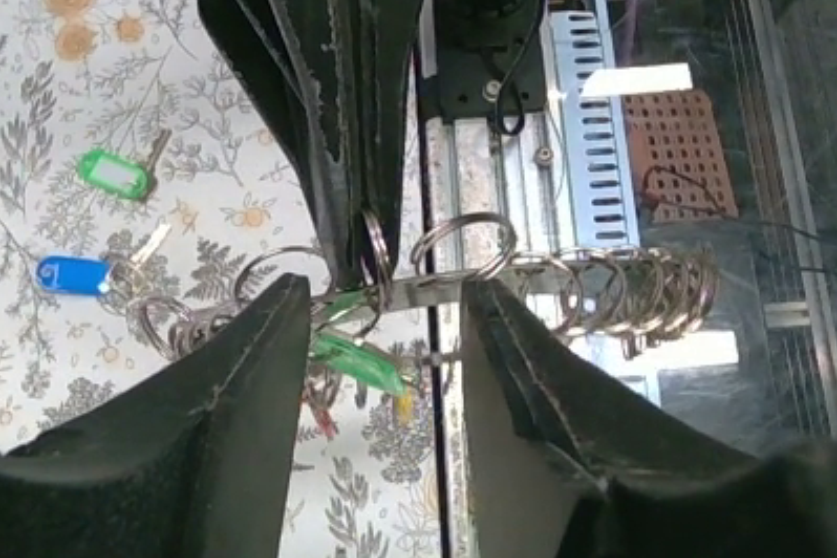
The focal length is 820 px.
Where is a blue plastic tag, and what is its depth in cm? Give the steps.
Pixel: (74, 275)
Edges: (36, 272), (107, 279)
Size in the image = √((107 - 36)² + (279 - 272)²) = 71 px
True size ≈ 4.5 cm
Distance from the camera = focal length · true size / size in the image = 820 · 4.5 / 71 = 52.0 cm
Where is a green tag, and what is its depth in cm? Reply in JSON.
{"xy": [108, 170], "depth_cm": 53.5}
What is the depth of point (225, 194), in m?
0.53
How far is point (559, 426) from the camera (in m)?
0.08
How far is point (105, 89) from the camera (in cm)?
55.6
